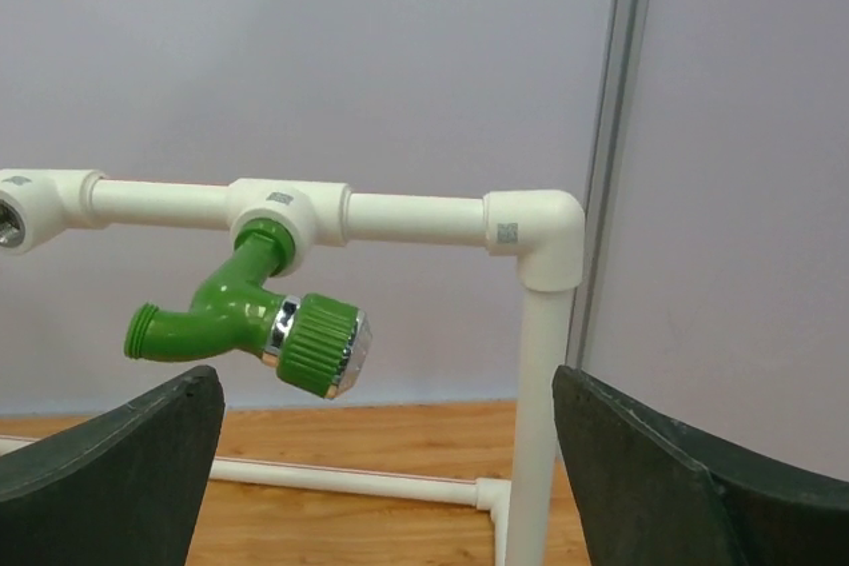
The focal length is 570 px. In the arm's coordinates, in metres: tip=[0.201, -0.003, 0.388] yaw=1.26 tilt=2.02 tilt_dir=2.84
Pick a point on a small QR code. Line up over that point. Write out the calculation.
Small QR code: at (505, 228)
Where the gripper would land: below the image
Offset right in the image ≈ 0.059 m
Offset up in the image ≈ 0.143 m
Image right, in the arm's axes = (cos(yaw), sin(yaw)) = (cos(1.26), sin(1.26)) = (0.306, 0.952)
Image up, in the arm's axes = (-sin(yaw), cos(yaw)) = (-0.952, 0.306)
Move = offset right × image right + offset up × image up = 0.059 × (0.306, 0.952) + 0.143 × (-0.952, 0.306) = (-0.118, 0.100) m
Target = tip + move = (0.201, -0.003) + (-0.118, 0.100) = (0.083, 0.097) m
Distance to move = √((-0.118)² + 0.100²) = 0.155 m
Lined up before moving (within 0.02 m)? 0.155 ≥ 0.02, so no
